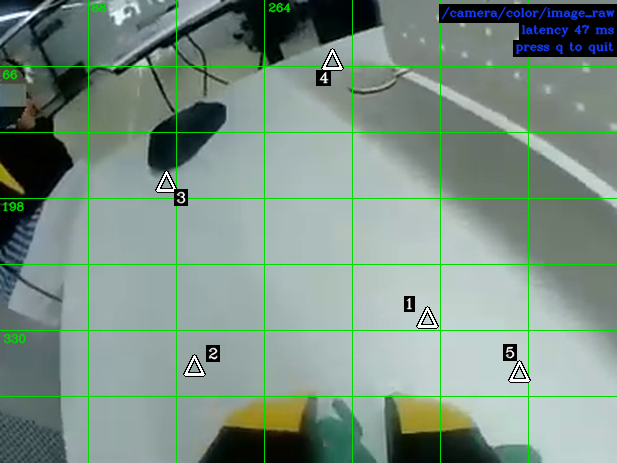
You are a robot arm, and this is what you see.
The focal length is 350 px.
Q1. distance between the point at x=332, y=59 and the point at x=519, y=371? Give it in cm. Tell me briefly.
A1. 39.6 cm

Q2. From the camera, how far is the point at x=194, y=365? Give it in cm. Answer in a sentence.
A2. I'd estimate 17.0 cm.

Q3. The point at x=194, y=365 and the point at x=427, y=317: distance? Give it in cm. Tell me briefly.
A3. roughly 12.3 cm

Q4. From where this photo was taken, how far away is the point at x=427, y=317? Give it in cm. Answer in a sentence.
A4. I'd say 15.2 cm.

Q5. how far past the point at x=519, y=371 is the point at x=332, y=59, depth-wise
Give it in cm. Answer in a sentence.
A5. It's 27.8 cm deeper.

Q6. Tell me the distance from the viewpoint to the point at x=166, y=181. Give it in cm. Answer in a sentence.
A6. Its depth is about 30.7 cm.

